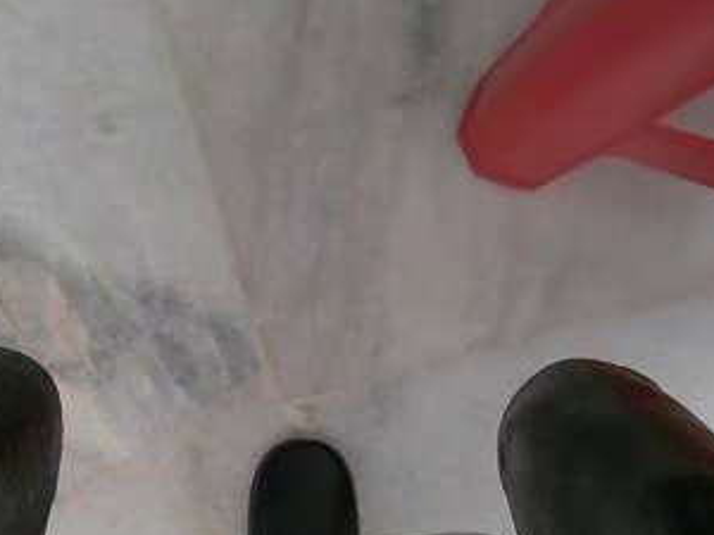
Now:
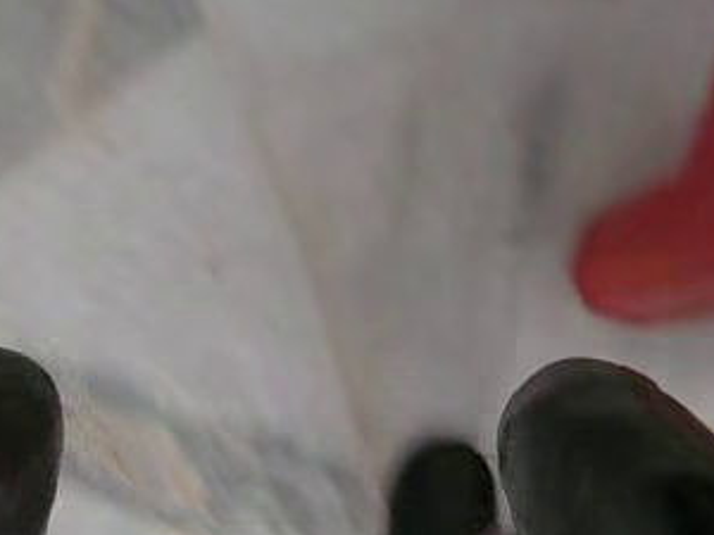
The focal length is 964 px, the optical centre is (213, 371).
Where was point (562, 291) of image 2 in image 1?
[449, 153]
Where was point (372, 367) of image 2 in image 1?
[257, 224]
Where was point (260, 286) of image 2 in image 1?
[150, 143]
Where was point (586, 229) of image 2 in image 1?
[473, 92]
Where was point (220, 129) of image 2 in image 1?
out of view
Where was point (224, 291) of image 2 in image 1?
[115, 147]
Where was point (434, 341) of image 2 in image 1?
[319, 200]
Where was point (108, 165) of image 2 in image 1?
[6, 23]
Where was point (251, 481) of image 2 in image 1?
[135, 334]
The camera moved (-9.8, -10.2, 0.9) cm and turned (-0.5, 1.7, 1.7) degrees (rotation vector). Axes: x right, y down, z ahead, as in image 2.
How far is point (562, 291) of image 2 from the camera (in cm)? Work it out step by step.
Same point in image 1: (449, 153)
Lens distortion: small
Without the rotation = (449, 153) rotated by (0.5, -1.7, -1.7) degrees = (413, 139)
Shift in y = 139 − 291 = -152 px
Pixels from centre = 139 − 371 = -232 px
Depth = (focal length × move down − pixels from centre × move ahead) ÷ shift = (964 × (-10.2) − (-232) × 0.9) ÷ (-152) = (-9832.8 − (-208.8)) ÷ (-152) = -9624 ÷ (-152) = 63.3 cm
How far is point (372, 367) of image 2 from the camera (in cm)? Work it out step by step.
Same point in image 1: (257, 224)
Lens distortion: small
Without the rotation = (257, 224) rotated by (0.5, -1.7, -1.7) degrees = (224, 215)
Shift in y = 215 − 367 = -152 px
Pixels from centre = 215 − 371 = -156 px
Depth = (focal length × move down − pixels from centre × move ahead) ÷ shift = (964 × (-10.2) − (-156) × 0.9) ÷ (-152) = (-9832.8 − (-140.4)) ÷ (-152) = -9692.4 ÷ (-152) = 63.8 cm
